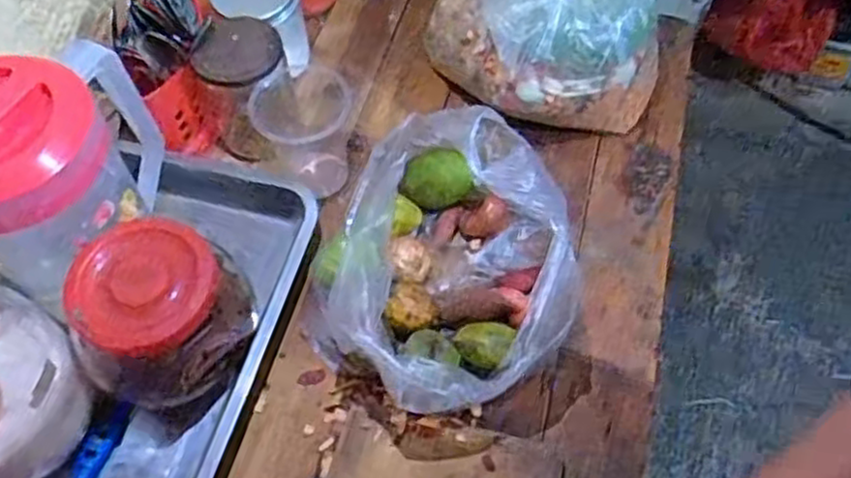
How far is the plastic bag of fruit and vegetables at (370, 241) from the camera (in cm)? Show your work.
Opposite edges: (444, 108), (444, 413)
Real span ~ 25.8 cm
Span in pixels = 413 - 108 = 305 px
Focal length ~ 730 px
Depth = focal length * real span / span in pixels = 730 * 25.8 / 305 = 61.8 cm
